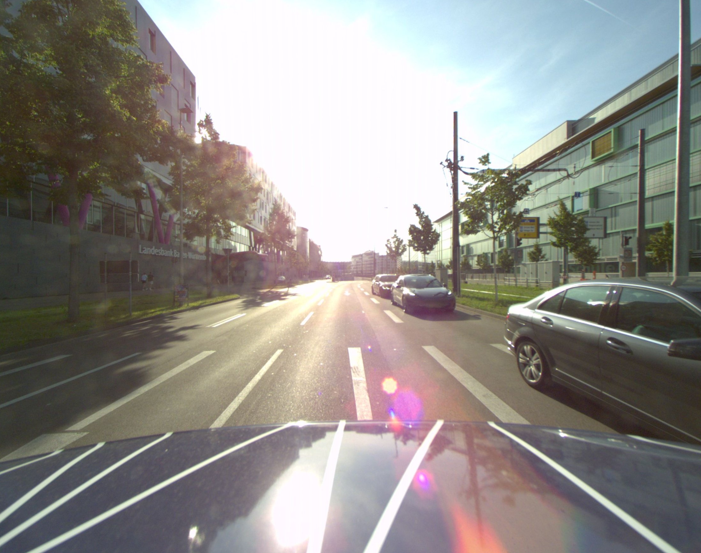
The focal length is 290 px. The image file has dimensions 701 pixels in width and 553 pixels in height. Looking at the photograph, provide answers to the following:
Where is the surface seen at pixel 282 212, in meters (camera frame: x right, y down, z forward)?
(-9.54, -8.97, 40.02)

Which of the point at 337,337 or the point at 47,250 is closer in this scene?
the point at 337,337

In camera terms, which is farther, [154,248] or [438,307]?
[154,248]

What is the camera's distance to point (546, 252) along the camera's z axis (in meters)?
55.3

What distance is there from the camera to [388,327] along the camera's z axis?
8.85 m

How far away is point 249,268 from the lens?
194 ft

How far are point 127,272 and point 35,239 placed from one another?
14000 millimetres

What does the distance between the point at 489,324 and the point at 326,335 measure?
500 centimetres

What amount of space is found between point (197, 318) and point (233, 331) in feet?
13.4

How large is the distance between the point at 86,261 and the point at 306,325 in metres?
22.6

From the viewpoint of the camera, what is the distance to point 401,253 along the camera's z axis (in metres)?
33.6

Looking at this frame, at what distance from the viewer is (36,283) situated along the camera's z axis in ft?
59.3

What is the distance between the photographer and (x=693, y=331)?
2867 millimetres

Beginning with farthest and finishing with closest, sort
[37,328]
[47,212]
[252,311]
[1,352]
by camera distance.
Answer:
1. [47,212]
2. [252,311]
3. [37,328]
4. [1,352]

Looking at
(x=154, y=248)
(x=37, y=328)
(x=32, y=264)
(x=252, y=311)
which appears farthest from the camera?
(x=154, y=248)

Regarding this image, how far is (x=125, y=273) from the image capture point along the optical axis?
10888 mm

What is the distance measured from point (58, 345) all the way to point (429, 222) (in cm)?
2004

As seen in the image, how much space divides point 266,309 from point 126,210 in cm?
2366

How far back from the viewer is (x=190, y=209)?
1984 centimetres

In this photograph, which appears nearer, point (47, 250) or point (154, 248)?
point (47, 250)

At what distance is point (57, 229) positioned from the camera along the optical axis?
19.5 meters

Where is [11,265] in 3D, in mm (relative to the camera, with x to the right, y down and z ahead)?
(-20161, -651, 16662)

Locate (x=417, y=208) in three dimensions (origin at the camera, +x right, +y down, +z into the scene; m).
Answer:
(4.98, -5.07, 21.83)
